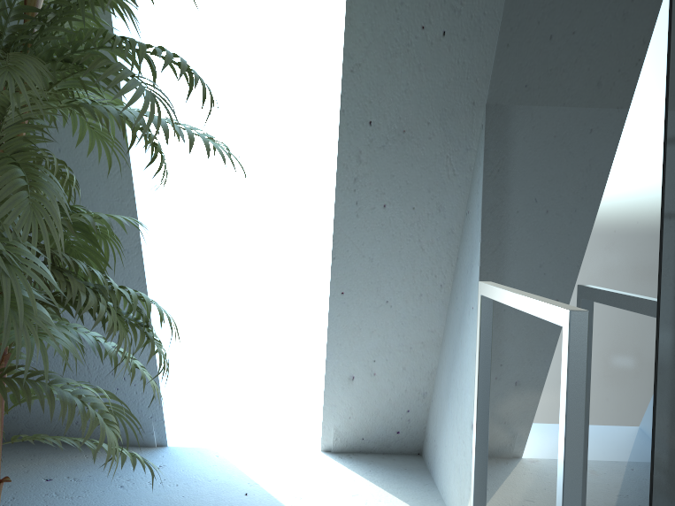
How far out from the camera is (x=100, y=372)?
3.11 m

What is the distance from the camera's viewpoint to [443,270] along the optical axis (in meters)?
2.79

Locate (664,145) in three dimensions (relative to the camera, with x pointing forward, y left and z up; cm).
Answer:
(117, -48, 16)

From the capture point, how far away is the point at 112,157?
2.49m

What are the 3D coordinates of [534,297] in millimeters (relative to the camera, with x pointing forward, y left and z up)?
(1390, -346, -78)

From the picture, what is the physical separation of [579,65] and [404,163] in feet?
3.28

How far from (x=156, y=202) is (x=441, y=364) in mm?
1245

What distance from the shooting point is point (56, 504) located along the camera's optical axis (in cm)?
266

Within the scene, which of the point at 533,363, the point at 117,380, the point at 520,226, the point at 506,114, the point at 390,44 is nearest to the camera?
the point at 533,363

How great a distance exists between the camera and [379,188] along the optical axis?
8.45ft

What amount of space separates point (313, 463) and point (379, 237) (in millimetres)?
1097

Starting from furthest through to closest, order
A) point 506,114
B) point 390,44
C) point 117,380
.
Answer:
point 117,380 → point 390,44 → point 506,114

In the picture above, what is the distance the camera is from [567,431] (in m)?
1.19

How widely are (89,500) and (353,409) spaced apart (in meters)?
1.09

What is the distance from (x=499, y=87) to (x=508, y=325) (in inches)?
26.6

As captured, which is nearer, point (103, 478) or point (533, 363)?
point (533, 363)

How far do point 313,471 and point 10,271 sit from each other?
2.20m

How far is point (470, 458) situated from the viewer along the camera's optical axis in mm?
2445

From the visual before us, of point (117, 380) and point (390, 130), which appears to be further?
point (117, 380)

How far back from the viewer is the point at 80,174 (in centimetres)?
253

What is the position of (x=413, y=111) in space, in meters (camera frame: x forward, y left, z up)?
(2.40, -0.23, 0.43)

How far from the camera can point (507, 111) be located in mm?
2112

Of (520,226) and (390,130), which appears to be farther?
(390,130)
